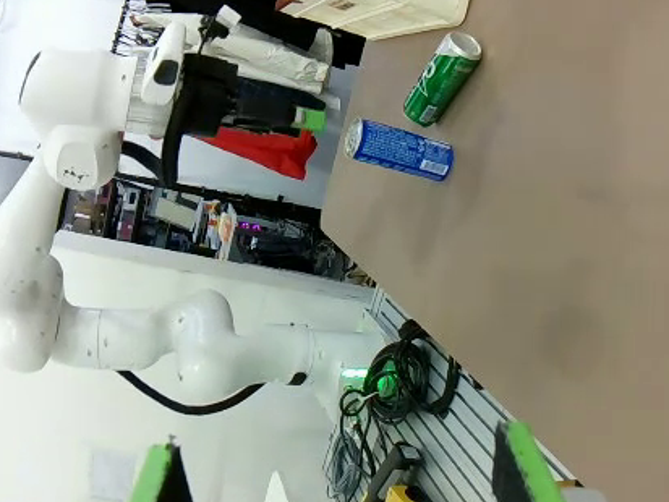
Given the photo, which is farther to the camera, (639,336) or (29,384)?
(29,384)

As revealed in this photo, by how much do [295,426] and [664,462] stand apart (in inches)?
84.85

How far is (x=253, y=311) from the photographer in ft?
7.257

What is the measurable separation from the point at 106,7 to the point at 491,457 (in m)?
2.662

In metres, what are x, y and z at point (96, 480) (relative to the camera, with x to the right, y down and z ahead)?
(-0.995, 0.942, 2.154)

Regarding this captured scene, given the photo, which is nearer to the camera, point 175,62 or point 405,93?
point 175,62

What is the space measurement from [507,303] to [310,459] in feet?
6.756

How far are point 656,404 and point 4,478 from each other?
2.402m

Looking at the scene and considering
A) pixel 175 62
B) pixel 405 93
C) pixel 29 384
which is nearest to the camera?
pixel 175 62

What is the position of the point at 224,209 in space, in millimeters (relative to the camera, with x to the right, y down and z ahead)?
(-645, -243, 3367)

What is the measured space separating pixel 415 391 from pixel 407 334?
10.3 centimetres

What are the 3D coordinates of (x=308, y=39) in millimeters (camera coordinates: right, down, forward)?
(-99, -781, 2061)

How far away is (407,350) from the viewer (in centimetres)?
99.7

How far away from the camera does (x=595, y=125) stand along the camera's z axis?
489 mm

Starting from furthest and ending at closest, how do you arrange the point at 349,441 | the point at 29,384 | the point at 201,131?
the point at 29,384, the point at 349,441, the point at 201,131

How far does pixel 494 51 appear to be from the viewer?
67.3cm

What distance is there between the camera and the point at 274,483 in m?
1.332

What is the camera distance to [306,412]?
2.386 meters

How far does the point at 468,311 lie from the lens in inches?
25.08

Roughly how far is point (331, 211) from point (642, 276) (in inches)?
31.00

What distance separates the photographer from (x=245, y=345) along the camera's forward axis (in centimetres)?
101.5

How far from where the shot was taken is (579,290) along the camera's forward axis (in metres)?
0.478

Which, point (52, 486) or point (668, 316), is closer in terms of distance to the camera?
point (668, 316)
